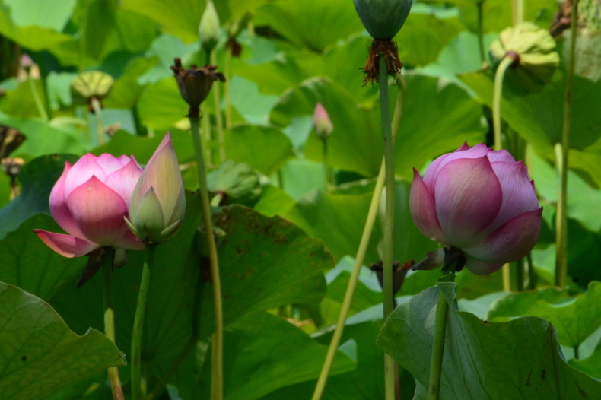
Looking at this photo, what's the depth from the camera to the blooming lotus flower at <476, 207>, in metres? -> About 0.877 m.
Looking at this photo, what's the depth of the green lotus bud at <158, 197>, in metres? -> About 0.967 m.
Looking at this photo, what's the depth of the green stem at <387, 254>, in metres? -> About 0.971 m.
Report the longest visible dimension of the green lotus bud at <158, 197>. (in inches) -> I'd put the green lotus bud at <158, 197> at 4.0 in.
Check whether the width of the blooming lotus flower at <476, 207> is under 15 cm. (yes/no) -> Yes
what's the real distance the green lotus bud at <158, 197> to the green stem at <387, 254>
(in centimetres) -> Around 21.4 cm.
